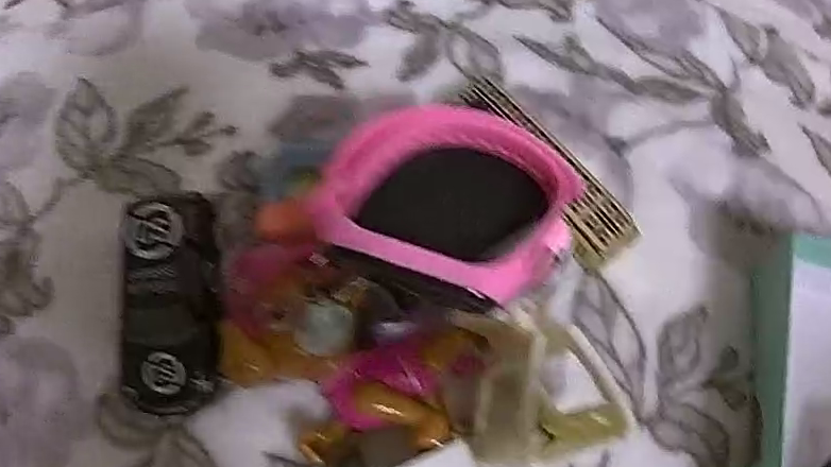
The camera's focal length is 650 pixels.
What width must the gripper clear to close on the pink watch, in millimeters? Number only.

62

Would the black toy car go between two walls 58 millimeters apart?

Yep.

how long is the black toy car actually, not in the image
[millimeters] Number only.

67

